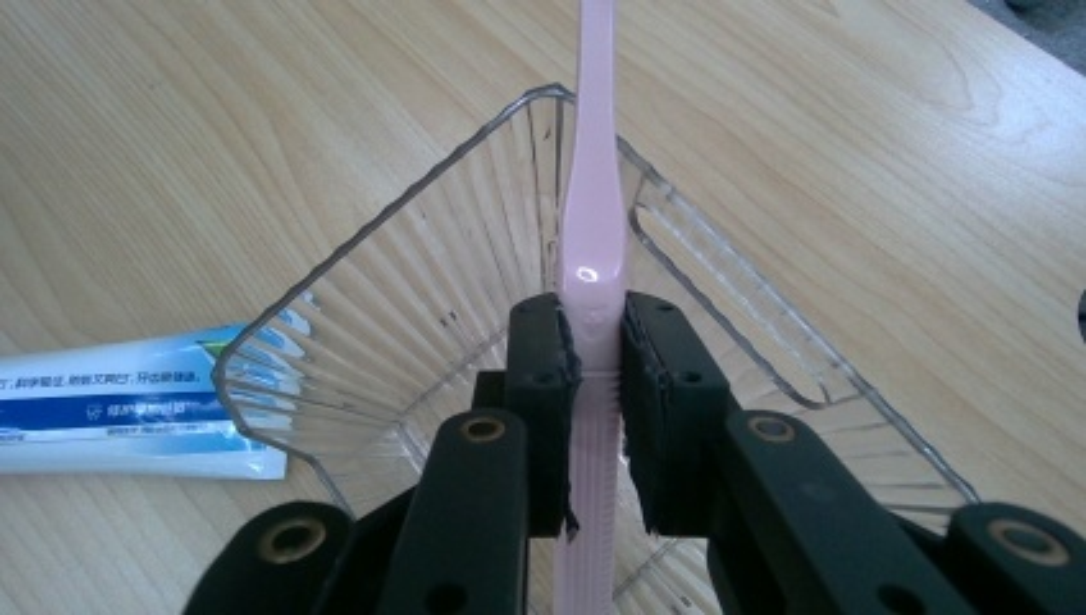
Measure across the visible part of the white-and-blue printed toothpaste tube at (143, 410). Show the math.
Actual span ≈ 4.6 cm
Endpoints: (143, 342), (143, 472)
Span in pixels = 472 - 342 = 130 px
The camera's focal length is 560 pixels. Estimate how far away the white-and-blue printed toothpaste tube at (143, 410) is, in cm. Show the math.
Distance = focal length * actual span / span in pixels = 560 * 4.6 / 130 = 19.8 cm
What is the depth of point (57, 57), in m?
0.26
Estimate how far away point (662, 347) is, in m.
0.08
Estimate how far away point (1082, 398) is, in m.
0.20
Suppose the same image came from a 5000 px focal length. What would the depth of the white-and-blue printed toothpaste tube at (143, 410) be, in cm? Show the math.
Distance = focal length * actual span / span in pixels = 5000 * 4.6 / 130 = 176.9 cm
